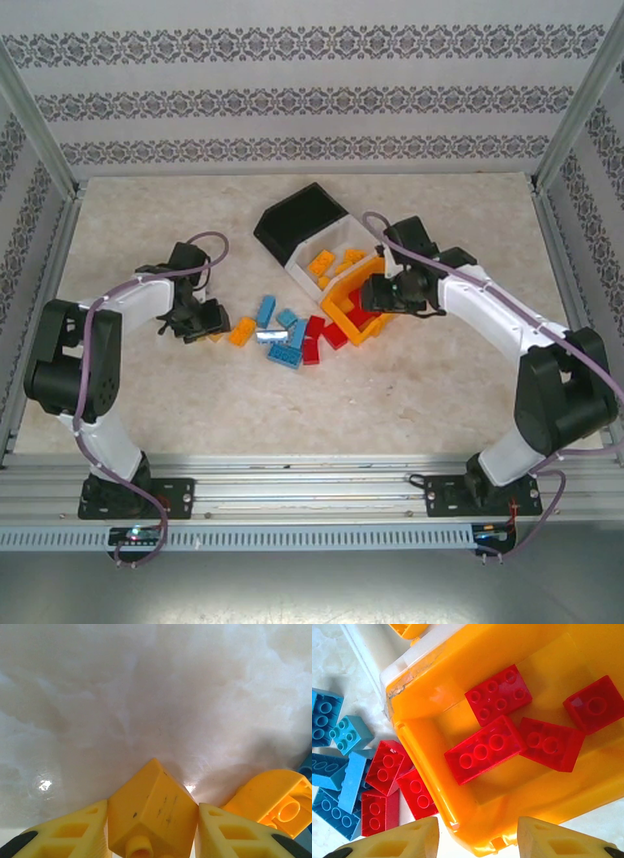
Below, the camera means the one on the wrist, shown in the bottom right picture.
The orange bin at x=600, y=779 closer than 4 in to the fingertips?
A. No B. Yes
B
